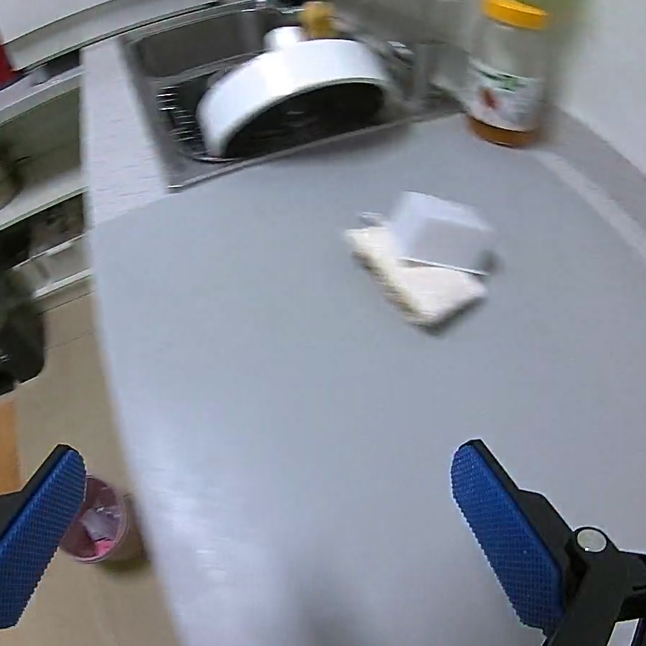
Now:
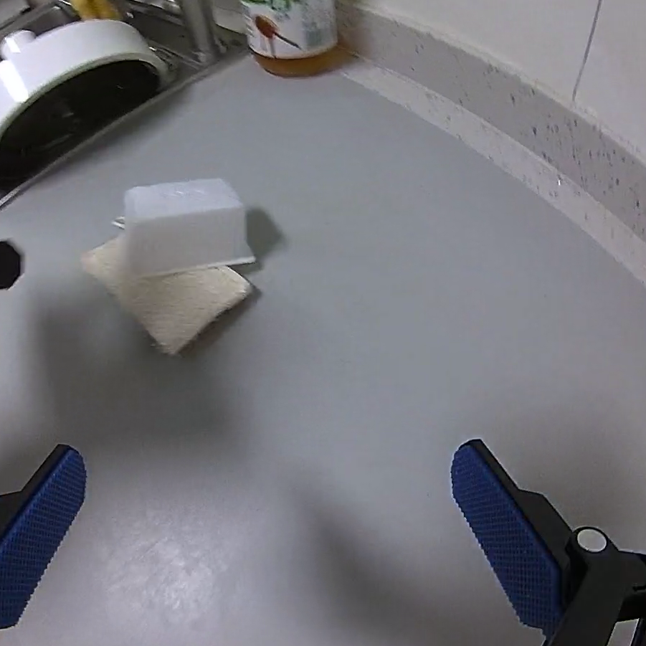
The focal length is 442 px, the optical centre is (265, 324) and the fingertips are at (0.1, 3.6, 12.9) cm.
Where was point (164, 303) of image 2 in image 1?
[426, 285]
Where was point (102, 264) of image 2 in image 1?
[368, 243]
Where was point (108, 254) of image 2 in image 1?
[374, 236]
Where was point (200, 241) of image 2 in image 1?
[456, 247]
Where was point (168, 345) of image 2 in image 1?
[424, 318]
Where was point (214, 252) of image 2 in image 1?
[460, 258]
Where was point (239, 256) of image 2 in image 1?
[476, 267]
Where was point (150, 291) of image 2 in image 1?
[411, 273]
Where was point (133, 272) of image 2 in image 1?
[404, 255]
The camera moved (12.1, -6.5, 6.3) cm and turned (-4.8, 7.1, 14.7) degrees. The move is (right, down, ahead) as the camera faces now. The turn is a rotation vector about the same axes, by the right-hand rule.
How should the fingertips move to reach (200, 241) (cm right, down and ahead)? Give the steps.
In image 1: (456, 247)
Lens distortion: too large to triangulate
Depth: about 25.1 cm
Right of the camera = (x - centre x) * depth / focal length = (200 - 265) * 25.1 / 442 = -3.7 cm
Down from the camera = (y - centre y) * depth / focal length = (241 - 324) * 25.1 / 442 = -4.7 cm
Offset = (right, down, depth) - fingertips = (-3.7, -4.7, 25.1) - (0.1, 3.6, 12.9) = (-3.8, -8.3, 12.2) cm
Between the fingers? no
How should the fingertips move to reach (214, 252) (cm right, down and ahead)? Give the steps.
In image 1: (460, 258)
Lens distortion: too large to triangulate
Depth: about 25.8 cm
Right of the camera = (x - centre x) * depth / focal length = (214 - 265) * 25.8 / 442 = -3.0 cm
Down from the camera = (y - centre y) * depth / focal length = (252 - 324) * 25.8 / 442 = -4.2 cm
Offset = (right, down, depth) - fingertips = (-3.0, -4.2, 25.8) - (0.1, 3.6, 12.9) = (-3.1, -7.8, 12.9) cm
Between the fingers? no
